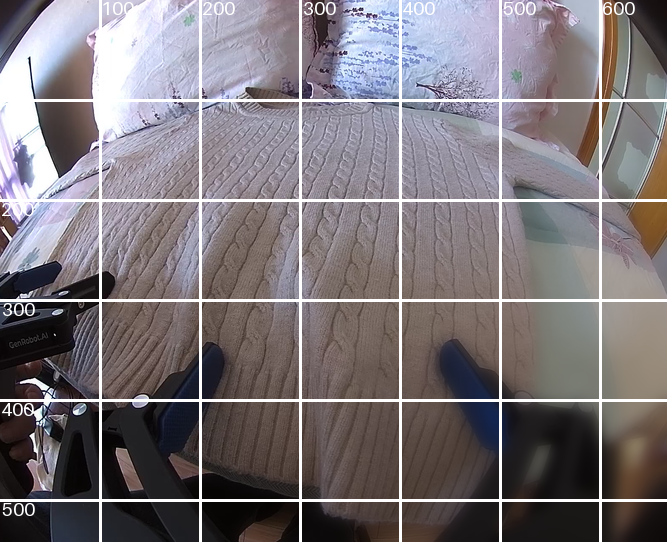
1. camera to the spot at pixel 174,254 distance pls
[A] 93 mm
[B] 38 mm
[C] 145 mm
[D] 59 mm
C
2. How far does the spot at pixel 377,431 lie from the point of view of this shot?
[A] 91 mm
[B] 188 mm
A
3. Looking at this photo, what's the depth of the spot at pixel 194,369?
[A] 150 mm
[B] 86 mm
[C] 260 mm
B
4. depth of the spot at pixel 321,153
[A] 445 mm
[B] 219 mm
B
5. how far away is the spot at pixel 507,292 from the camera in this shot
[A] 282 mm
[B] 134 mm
B
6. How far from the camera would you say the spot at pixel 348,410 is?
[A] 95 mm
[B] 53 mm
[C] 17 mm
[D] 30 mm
A
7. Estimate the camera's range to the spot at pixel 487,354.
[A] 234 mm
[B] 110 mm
B
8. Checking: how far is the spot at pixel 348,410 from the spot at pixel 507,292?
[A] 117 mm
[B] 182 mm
A
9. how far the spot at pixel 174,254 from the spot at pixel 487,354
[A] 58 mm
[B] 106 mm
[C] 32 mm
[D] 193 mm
D
